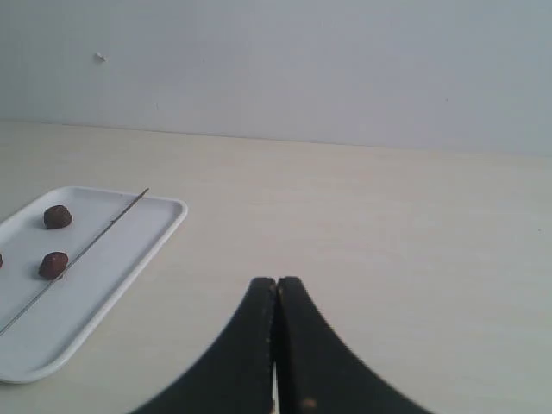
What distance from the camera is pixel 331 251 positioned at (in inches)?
17.51

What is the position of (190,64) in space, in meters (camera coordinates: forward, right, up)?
(0.687, -0.135, 0.202)

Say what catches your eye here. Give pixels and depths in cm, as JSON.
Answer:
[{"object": "thin grey metal skewer", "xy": [73, 261], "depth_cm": 43.3}, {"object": "white rectangular tray", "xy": [121, 251], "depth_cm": 44.8}]

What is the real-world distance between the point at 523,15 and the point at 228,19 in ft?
1.28

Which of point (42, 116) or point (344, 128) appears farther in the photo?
point (42, 116)

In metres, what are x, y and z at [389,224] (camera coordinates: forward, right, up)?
(0.484, 0.131, -0.040)

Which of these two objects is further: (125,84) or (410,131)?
(125,84)

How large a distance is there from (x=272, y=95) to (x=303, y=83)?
0.05 meters

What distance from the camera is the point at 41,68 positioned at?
76.0cm

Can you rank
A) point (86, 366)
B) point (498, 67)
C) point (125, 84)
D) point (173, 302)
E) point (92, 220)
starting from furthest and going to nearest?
point (125, 84), point (498, 67), point (92, 220), point (173, 302), point (86, 366)

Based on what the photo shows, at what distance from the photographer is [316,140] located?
0.69 metres

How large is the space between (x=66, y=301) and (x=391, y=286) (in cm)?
29.5

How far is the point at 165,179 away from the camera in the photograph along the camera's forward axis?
59.2cm

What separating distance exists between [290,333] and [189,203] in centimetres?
46.2

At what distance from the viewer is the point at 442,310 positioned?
0.37 metres

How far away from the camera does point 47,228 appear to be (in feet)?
1.59

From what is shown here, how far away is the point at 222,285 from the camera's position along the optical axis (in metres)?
0.40

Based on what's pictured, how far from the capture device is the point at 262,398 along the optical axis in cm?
6.4
